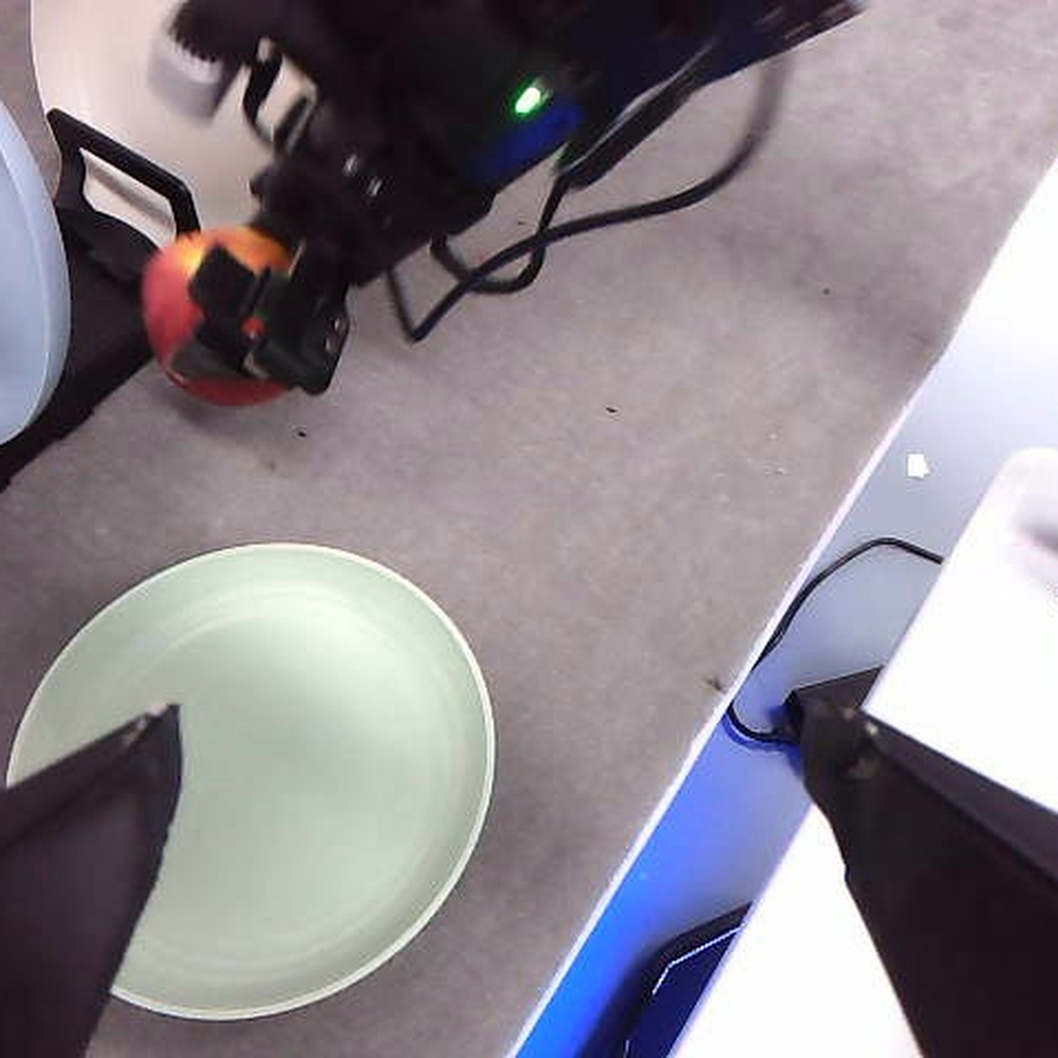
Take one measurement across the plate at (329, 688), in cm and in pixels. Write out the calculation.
Physical size ≈ 19.9 cm
Opposite edges: (167, 571), (368, 973)
Size in the image = √((368 − 167)² + (973 − 571)²) = 449 px
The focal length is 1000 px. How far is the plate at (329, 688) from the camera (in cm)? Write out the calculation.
Depth = focal length × physical size ÷ size in the image = 1000 × 19.9 ÷ 449 = 44.3 cm
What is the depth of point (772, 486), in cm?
52.9
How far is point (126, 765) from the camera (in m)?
0.111
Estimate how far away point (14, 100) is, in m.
0.672
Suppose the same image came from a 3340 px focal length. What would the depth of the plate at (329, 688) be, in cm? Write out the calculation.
Depth = focal length × physical size ÷ size in the image = 3340 × 19.9 ÷ 449 = 148.0 cm
